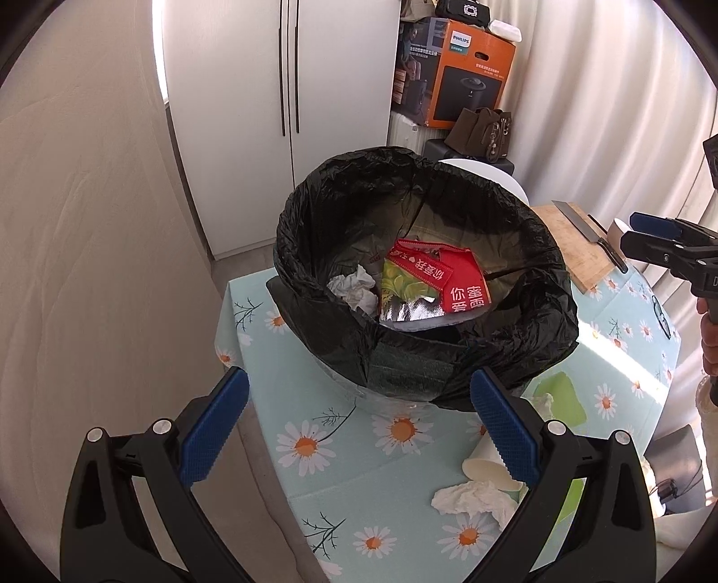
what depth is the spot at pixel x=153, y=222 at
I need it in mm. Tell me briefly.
From the lens, the spot at pixel x=153, y=222 is about 553 millimeters away.

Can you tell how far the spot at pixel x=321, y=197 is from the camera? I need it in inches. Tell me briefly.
The distance from the camera to the spot at pixel x=321, y=197 is 10 inches.

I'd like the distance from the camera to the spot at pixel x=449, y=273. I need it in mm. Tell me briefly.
The depth of the spot at pixel x=449, y=273 is 267 millimeters.

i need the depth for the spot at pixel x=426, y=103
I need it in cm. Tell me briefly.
The depth of the spot at pixel x=426, y=103 is 95 centimeters.

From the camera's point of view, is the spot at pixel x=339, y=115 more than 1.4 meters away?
No.

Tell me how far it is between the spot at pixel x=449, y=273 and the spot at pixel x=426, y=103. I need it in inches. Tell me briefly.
Between the spot at pixel x=449, y=273 and the spot at pixel x=426, y=103, the distance is 42 inches.

